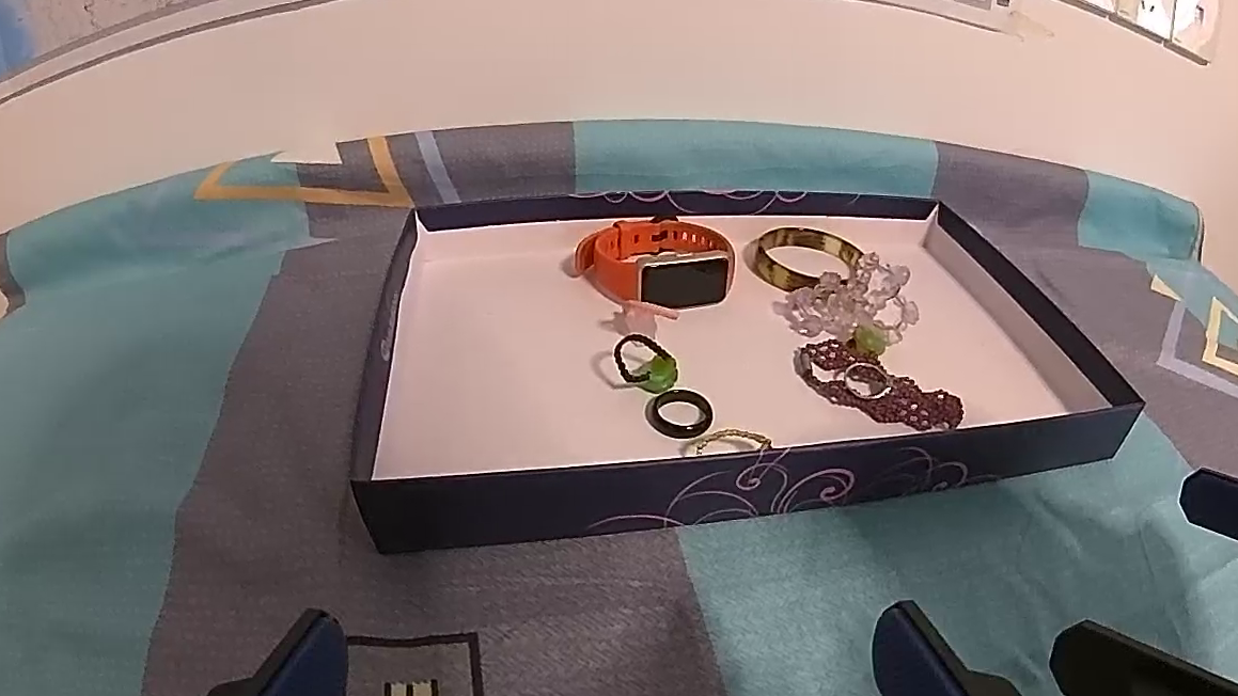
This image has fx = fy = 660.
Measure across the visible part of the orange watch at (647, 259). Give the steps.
True size: about 7.4 cm
Edges: (577, 248), (733, 274)
Size in pixels = sqrt((733 - 577)^2 + (274 - 248)^2) = 158 px
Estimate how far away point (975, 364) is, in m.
0.268
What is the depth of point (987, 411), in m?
0.244
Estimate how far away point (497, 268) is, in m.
0.312
